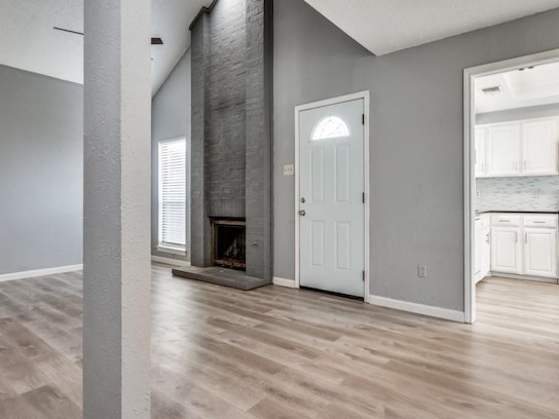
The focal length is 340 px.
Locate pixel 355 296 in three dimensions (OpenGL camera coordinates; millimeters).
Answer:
(850, -974, -3800)

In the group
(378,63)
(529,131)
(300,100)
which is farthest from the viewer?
(529,131)

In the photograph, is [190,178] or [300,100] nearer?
[300,100]

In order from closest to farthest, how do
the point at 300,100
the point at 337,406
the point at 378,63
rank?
the point at 337,406, the point at 378,63, the point at 300,100

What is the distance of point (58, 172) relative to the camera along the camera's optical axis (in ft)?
17.2

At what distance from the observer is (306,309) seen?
344 cm

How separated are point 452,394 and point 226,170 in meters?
4.09

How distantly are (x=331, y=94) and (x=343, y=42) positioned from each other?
58cm

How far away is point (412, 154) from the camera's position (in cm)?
336

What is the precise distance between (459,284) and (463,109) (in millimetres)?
1603

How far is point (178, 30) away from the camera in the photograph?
5.52 m

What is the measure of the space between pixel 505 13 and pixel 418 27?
2.13 feet

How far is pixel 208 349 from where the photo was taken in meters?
2.51

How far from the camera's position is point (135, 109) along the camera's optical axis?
47.0 inches

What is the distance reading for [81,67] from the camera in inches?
206

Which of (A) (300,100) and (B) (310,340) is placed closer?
(B) (310,340)

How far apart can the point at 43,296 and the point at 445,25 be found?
508 centimetres

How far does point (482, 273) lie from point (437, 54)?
312 centimetres

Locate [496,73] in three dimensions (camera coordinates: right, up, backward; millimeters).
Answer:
(1897, 1191, -2922)

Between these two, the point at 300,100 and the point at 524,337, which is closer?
the point at 524,337

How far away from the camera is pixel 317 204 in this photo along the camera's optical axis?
411 centimetres

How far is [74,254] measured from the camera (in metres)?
5.43

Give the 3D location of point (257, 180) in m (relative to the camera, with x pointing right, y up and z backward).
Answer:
(-0.30, 0.40, -4.51)
